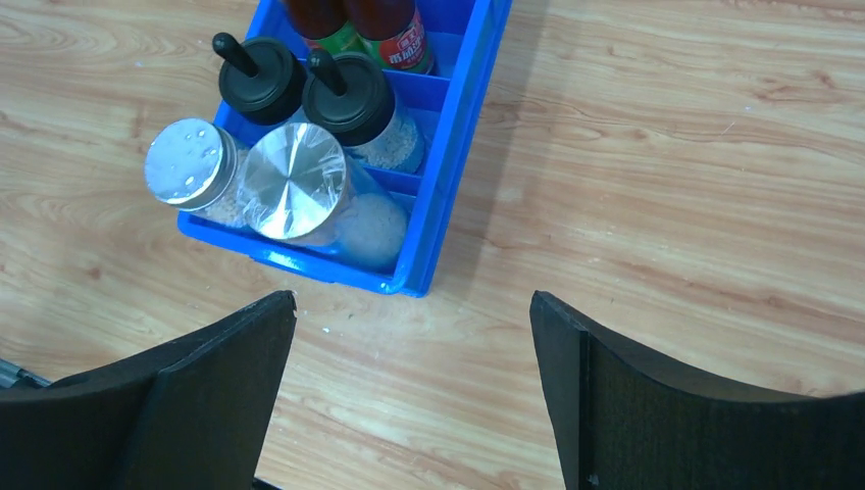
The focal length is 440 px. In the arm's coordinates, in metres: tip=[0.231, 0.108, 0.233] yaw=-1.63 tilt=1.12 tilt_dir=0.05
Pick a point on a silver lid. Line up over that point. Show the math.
Silver lid: at (190, 158)
Spot straight below the gripper: (479, 331)
Offset right in the picture ≈ -0.159 m
Offset up in the picture ≈ 0.097 m
Picture right, in the arm's axes = (cos(yaw), sin(yaw)) = (cos(-1.63), sin(-1.63)) = (-0.059, -0.998)
Picture up, in the arm's axes = (-sin(yaw), cos(yaw)) = (0.998, -0.059)
Move = offset right × picture right + offset up × picture up = -0.159 × (-0.059, -0.998) + 0.097 × (0.998, -0.059) = (0.106, 0.153) m
Target = tip + move = (0.231, 0.108) + (0.106, 0.153) = (0.337, 0.261) m
Length of the move = √(0.106² + 0.153²) = 0.186 m
Lined up already (within 0.02 m)? 0.186 ≥ 0.02, so no
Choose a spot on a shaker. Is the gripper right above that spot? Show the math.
Shaker: at (316, 204)
Spot straight below the gripper: (479, 331)
Offset right in the picture ≈ -0.070 m
Offset up in the picture ≈ 0.060 m
Picture right, in the arm's axes = (cos(yaw), sin(yaw)) = (cos(-1.63), sin(-1.63)) = (-0.059, -0.998)
Picture up, in the arm's axes = (-sin(yaw), cos(yaw)) = (0.998, -0.059)
Move = offset right × picture right + offset up × picture up = -0.070 × (-0.059, -0.998) + 0.060 × (0.998, -0.059) = (0.064, 0.066) m
Target = tip + move = (0.231, 0.108) + (0.064, 0.066) = (0.295, 0.174) m
Length of the move = √(0.064² + 0.066²) = 0.092 m
Lined up (within 0.02 m)? 0.092 ≥ 0.02, so no
